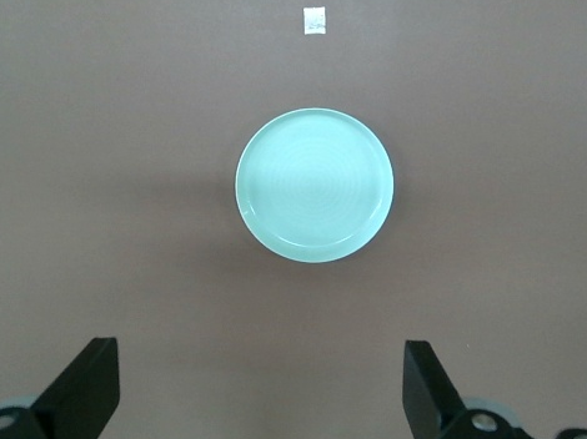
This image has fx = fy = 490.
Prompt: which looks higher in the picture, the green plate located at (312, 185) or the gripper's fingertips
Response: the green plate located at (312, 185)

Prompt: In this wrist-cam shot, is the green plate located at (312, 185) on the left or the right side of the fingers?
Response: right

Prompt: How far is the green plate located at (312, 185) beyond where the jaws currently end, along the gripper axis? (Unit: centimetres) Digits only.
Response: 42

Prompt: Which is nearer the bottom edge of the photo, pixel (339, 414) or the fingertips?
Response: pixel (339, 414)

